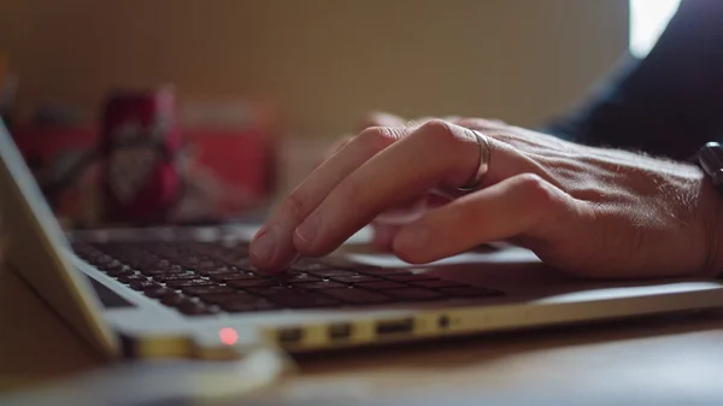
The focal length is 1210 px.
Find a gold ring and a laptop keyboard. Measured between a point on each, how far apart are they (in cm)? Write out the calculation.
Gold ring: pixel (480, 165), depth ≈ 41.7 cm
Laptop keyboard: pixel (254, 288), depth ≈ 38.6 cm
Difference across the image ≈ 8.5 cm
Depth difference = 41.7 - 38.6 = 3.1 cm
Total distance = √(difference across the image² + depth difference²) = √(8.5² + 3.1²) = 9.0 cm
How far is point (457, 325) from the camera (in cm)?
34.7
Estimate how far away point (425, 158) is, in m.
0.403
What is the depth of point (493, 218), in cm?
38.3
